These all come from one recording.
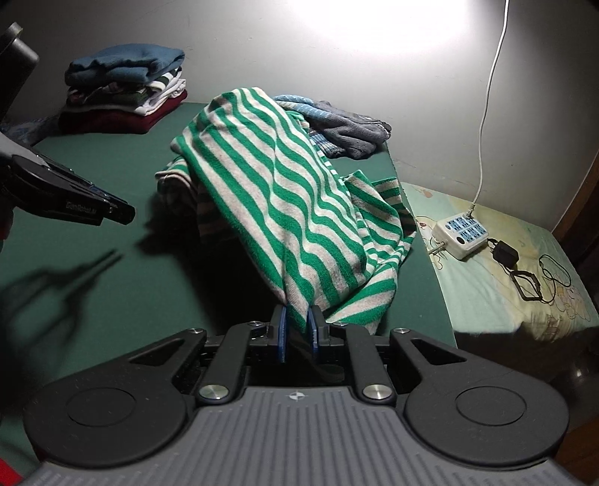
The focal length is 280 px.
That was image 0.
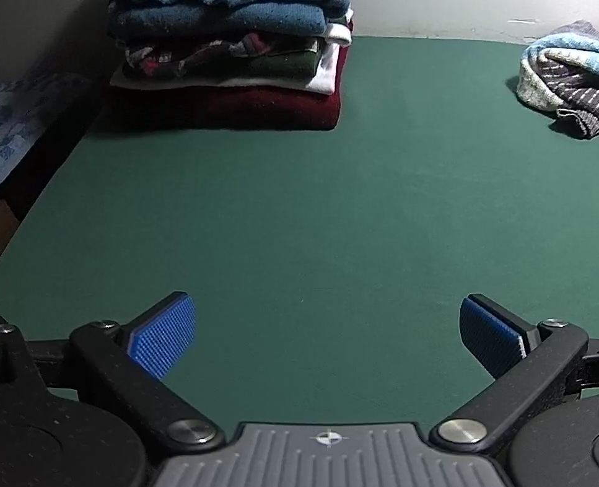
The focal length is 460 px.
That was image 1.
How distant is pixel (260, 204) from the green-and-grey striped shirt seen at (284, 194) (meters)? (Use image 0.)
0.018 m.

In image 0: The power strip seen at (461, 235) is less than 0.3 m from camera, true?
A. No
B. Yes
A

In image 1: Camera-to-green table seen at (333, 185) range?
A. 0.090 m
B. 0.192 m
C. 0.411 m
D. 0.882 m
C

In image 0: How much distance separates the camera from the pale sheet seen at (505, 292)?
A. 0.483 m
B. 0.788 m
A

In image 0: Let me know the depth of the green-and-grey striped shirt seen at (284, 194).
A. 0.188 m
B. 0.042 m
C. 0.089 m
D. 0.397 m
A

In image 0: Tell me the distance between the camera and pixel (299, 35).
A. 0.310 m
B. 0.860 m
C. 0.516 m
C

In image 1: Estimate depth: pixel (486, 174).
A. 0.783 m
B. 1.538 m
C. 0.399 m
C

